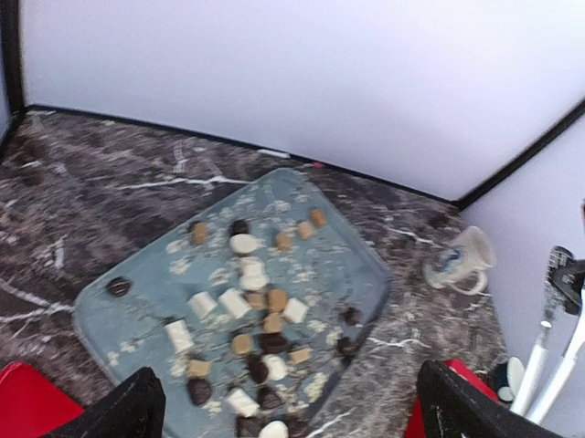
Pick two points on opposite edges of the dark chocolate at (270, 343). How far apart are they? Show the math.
True size ~ 3.5 cm
Edge pixels: (260, 343), (288, 343)
Size in pixels = 288 - 260 = 28 px
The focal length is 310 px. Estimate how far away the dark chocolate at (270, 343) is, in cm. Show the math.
Distance from the camera = focal length * true size / size in pixels = 310 * 3.5 / 28 = 38.8 cm
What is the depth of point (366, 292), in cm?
51.8
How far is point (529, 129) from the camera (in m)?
0.649
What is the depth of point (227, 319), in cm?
38.0
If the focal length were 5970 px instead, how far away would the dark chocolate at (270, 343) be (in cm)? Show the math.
Distance from the camera = focal length * true size / size in pixels = 5970 * 3.5 / 28 = 746.2 cm
